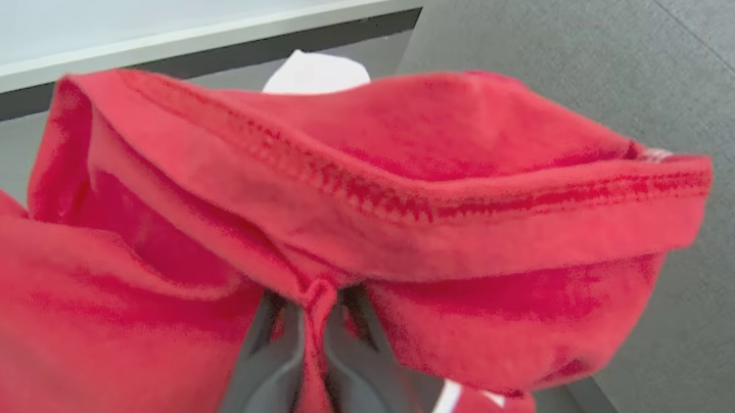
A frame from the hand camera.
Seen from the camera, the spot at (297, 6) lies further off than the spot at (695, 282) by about 31.5 cm.
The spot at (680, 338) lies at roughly 37.0 cm from the camera.
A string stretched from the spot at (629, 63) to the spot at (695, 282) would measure 15.2 cm.
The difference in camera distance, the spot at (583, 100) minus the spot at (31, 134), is -14.8 cm.
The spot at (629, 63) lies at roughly 36.5 cm from the camera.
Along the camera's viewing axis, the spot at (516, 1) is 41.4 cm out.
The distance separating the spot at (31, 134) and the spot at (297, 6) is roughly 36.8 cm.
